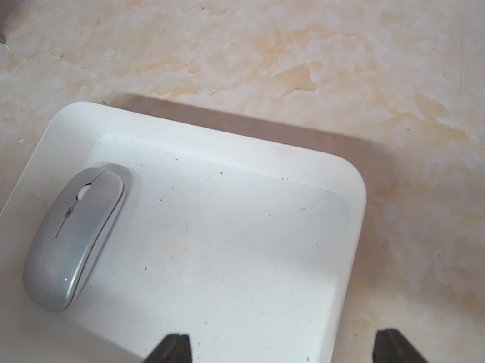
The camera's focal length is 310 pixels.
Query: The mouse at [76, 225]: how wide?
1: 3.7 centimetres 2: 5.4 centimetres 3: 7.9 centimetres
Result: 2
